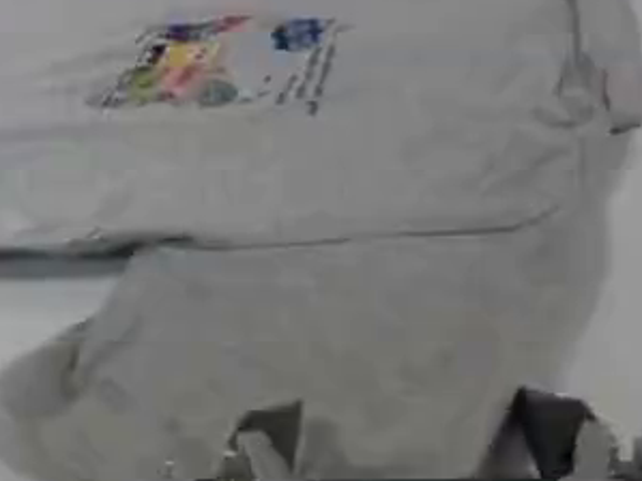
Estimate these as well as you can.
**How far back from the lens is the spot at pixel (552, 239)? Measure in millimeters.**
260 millimeters

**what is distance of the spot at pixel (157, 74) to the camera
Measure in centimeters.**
42.0 centimeters

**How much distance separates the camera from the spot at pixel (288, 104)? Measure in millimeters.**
367 millimeters

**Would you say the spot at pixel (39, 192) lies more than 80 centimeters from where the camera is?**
No

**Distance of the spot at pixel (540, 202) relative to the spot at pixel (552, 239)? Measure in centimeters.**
2.1 centimeters

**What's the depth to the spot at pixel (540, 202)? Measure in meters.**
0.276 meters

